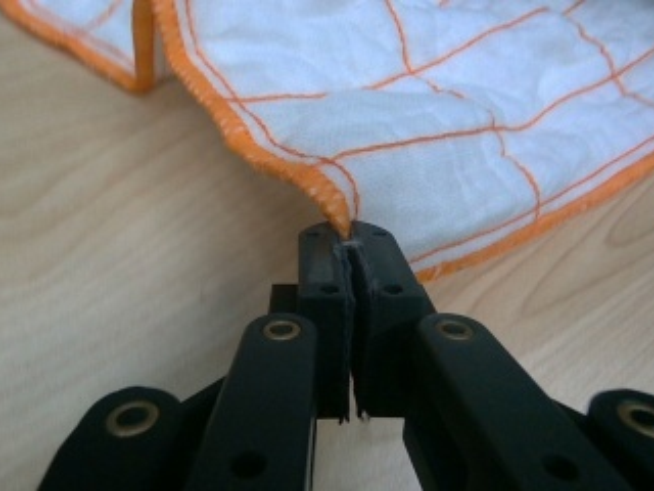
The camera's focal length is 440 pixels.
> How far does point (426,444) sit from point (92,211)? I need it in cm.
12.3 cm
> What distance is point (92,211) from the camera at? I need it in cm.
14.1 cm
> If you measured from the camera, how much farther would point (375,197) be than point (385,246)? I need it in cm.
3.8 cm
